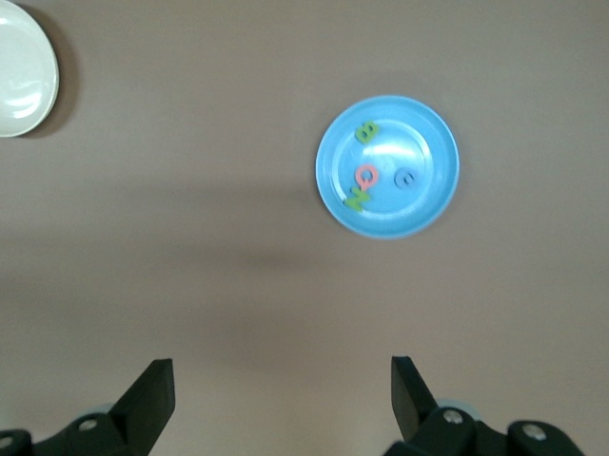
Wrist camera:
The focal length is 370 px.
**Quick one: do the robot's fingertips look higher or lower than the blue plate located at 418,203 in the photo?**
In the photo, the robot's fingertips appear lower than the blue plate located at 418,203.

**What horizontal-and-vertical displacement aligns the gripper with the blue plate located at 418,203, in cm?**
Depth aside, aligning with the blue plate located at 418,203 needs a move of 17.6 centimeters to the right and 5.4 centimeters up.

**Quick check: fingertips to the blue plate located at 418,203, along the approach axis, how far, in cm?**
Ignoring sideways offset, the blue plate located at 418,203 is ahead of the fingertips along the gripper's pointing direction by 37.9 centimeters.

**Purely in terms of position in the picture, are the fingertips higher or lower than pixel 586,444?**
In the picture, the fingertips appear higher than pixel 586,444.

